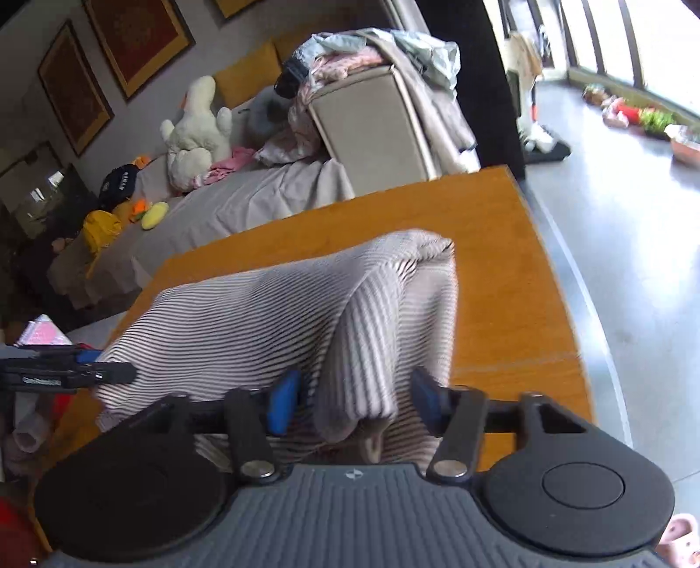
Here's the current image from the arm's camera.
What is the distance between the camera and the spot at x=246, y=342? Answer in centimetres. Format: JSON -> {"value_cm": 18.9}
For the spot at x=202, y=211 and the spot at x=186, y=339, whose distance to the camera is larger? Format: JSON -> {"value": "spot at x=202, y=211"}
From where the camera stands, is the spot at x=100, y=449 or the spot at x=101, y=181 closer? Format: JSON -> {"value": "spot at x=100, y=449"}
Need depth of the spot at x=212, y=158 from the camera. Answer in centimetres. Format: JSON -> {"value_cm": 137.4}
Depth to the spot at x=583, y=167, please. Answer in centimetres. Format: JSON -> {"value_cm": 120.7}
How far do you reckon the spot at x=100, y=449 is from the spot at x=583, y=167? Answer in centimetres. Format: JSON -> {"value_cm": 177.8}
Now find how far the spot at x=186, y=339 is from the spot at x=101, y=181. Answer in centimetres. Format: JSON -> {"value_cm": 283.6}
